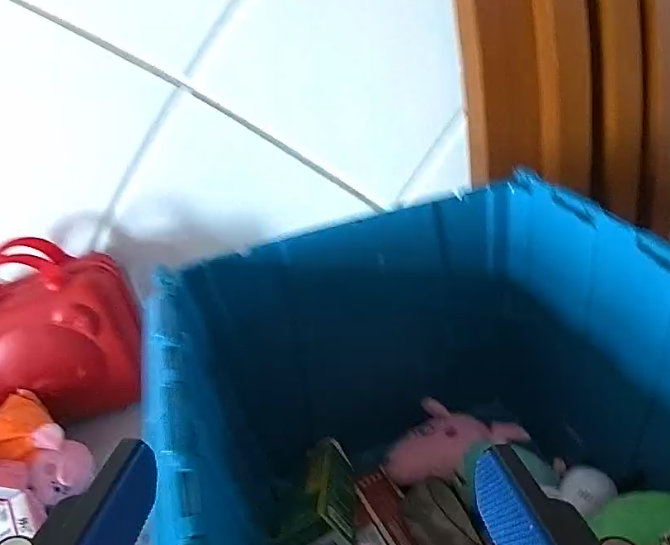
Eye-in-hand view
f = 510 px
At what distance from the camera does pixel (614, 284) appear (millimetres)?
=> Close to 396 millimetres.
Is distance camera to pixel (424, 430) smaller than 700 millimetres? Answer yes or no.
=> yes
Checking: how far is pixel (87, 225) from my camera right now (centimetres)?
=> I'd estimate 71.8 centimetres.
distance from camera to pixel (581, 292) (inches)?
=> Close to 17.3 inches.
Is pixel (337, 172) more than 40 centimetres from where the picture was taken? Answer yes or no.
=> yes
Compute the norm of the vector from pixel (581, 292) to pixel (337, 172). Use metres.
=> My estimate is 0.472 metres.
